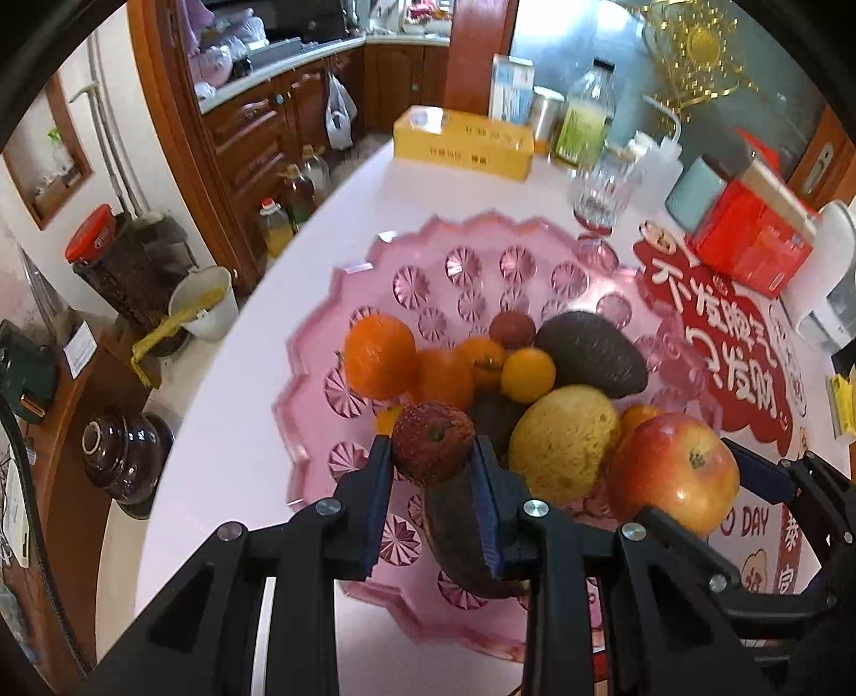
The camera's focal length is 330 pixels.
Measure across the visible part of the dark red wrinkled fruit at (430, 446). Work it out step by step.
Real size ≈ 3.1 cm
Edge pixels: (421, 486), (440, 403)
Apparent size = sqrt((440 - 421)^2 + (486 - 403)^2) = 85 px
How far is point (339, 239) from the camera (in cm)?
29.6
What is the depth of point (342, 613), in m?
0.156
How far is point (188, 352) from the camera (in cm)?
101.2
